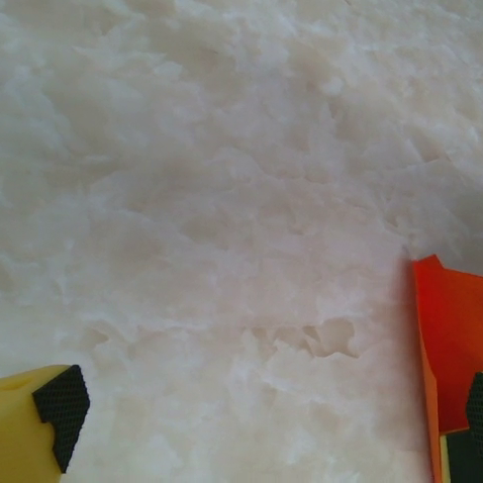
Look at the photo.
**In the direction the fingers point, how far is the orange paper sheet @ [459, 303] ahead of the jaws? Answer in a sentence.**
Measured along the approach axis, the fingertips are short of the orange paper sheet by 7.5 inches.

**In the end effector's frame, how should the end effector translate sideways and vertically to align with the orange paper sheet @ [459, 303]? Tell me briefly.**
Shift 5.6 inches to the right and 4.2 inches down.

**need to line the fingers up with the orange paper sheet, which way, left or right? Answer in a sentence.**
Aligning the TCP with the orange paper sheet requires a shift to the right.

